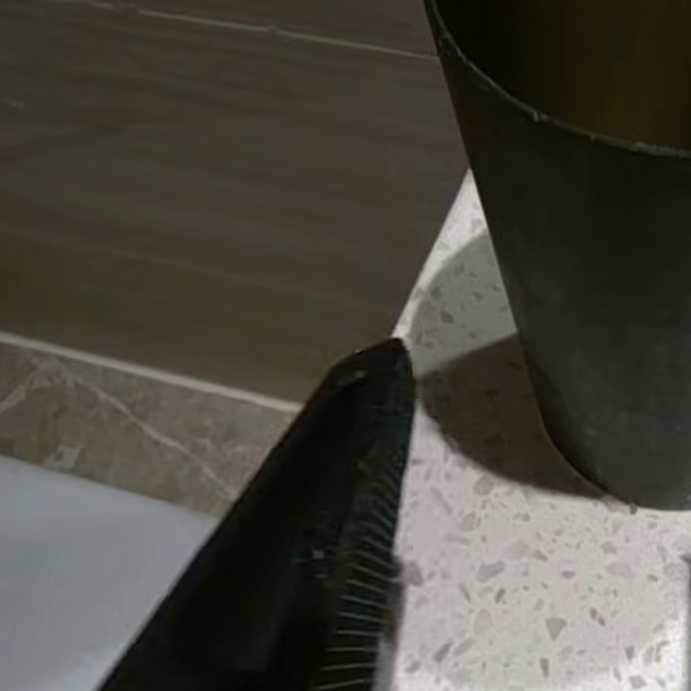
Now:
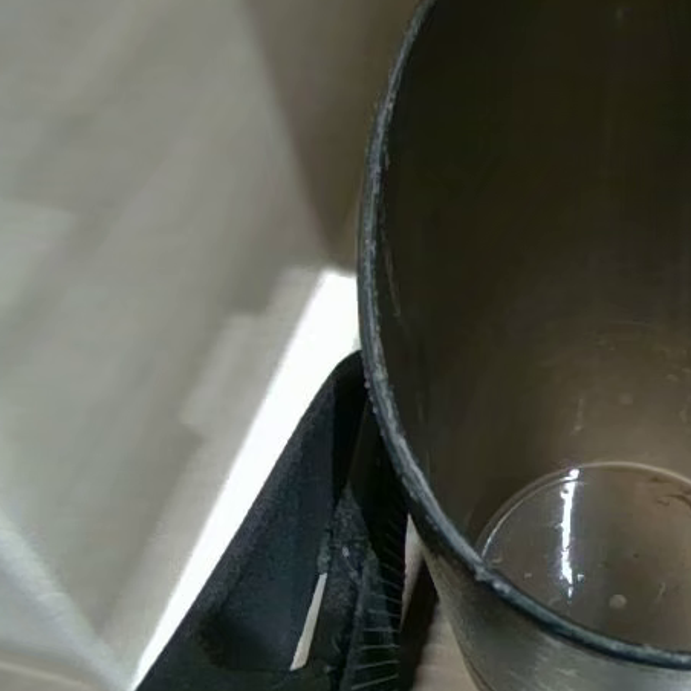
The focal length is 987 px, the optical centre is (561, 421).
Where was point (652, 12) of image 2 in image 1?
out of view
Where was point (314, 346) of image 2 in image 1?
out of view
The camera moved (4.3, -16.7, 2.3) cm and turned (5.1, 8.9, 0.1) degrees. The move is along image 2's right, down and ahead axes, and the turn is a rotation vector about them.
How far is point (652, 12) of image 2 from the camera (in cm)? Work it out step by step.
Same point in image 1: out of view, so can't triangulate
Depth by eye: about 12.0 cm
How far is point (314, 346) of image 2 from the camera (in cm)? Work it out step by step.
Same point in image 1: out of view, so can't triangulate
Depth by eye: about 29.4 cm
